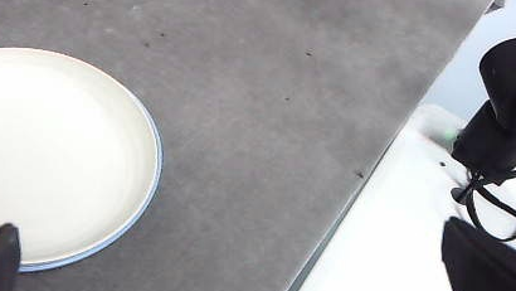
<question>Which direction, left or right, aligns the end effector with the white plate near (24,136)?</question>
<answer>Confirmed: left.</answer>
